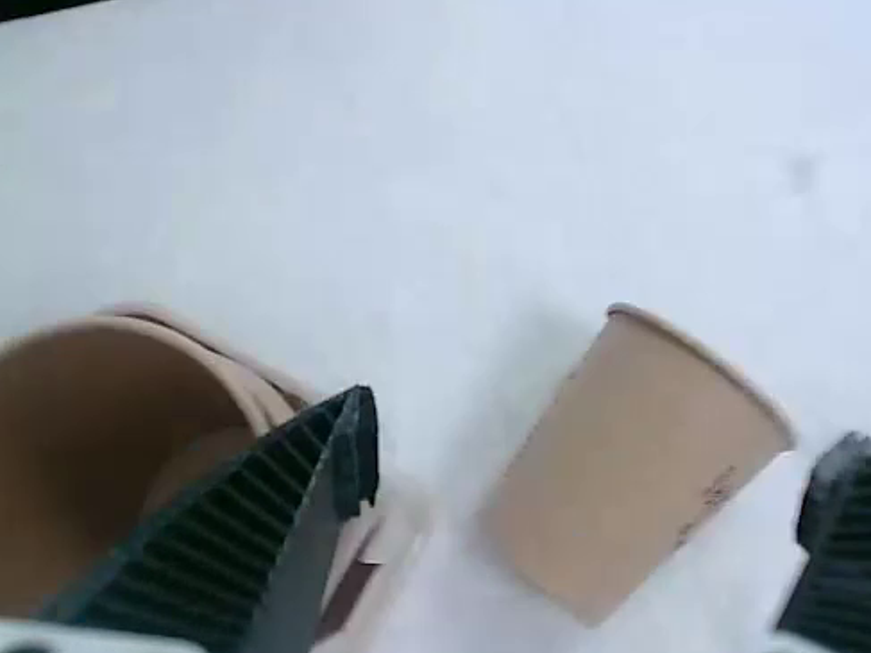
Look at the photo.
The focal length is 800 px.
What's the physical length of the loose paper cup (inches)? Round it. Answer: roughly 3 inches
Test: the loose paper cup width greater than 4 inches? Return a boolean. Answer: false
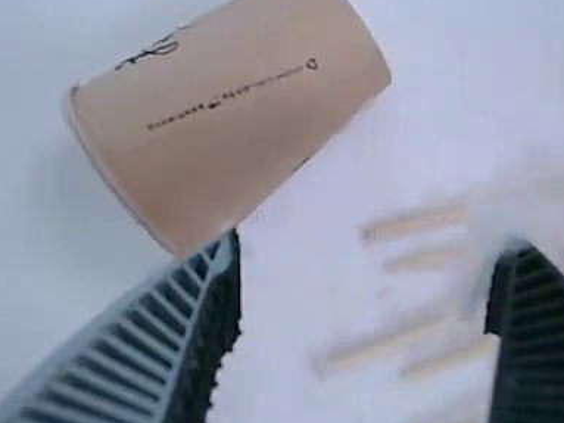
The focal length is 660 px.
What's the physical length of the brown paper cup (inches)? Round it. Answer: roughly 3 inches
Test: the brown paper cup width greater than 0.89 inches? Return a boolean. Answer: true
